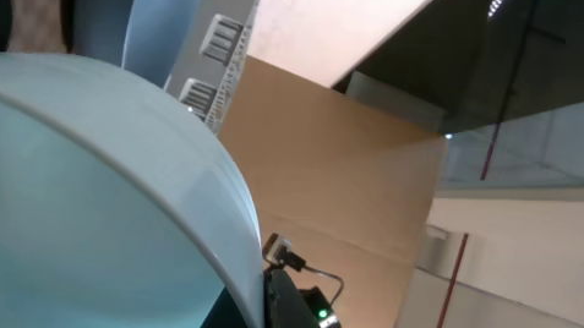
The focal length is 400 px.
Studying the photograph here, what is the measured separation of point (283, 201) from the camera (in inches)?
49.02

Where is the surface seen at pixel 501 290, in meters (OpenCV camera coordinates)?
(1.520, 0.924, 3.083)

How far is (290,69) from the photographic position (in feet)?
4.024

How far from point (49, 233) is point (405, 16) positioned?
2.480 feet

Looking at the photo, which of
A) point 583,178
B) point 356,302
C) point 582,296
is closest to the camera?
point 356,302

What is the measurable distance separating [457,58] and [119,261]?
1.075 m

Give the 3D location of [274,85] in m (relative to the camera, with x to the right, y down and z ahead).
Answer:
(-0.056, -0.246, 1.233)

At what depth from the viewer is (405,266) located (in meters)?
1.383

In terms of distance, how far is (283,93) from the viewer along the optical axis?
1241 mm

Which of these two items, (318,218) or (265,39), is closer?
(265,39)

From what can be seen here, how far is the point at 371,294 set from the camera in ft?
4.421

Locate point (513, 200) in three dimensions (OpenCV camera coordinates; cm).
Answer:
(112.0, 18.1, 213.4)

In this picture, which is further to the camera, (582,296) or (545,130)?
(582,296)

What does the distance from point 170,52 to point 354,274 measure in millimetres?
1095

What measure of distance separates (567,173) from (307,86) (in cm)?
146.8

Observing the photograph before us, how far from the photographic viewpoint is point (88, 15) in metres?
0.231

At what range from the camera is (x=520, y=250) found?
8.214 feet

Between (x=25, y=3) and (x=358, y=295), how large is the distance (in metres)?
1.291

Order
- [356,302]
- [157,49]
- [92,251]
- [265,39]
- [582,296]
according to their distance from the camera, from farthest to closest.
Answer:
[582,296] > [356,302] > [265,39] > [157,49] > [92,251]

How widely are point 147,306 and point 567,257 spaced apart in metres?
2.610

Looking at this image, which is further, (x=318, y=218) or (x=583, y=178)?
(x=583, y=178)

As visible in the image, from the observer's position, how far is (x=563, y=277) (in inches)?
95.34

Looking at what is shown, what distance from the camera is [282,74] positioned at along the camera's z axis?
1.241 metres
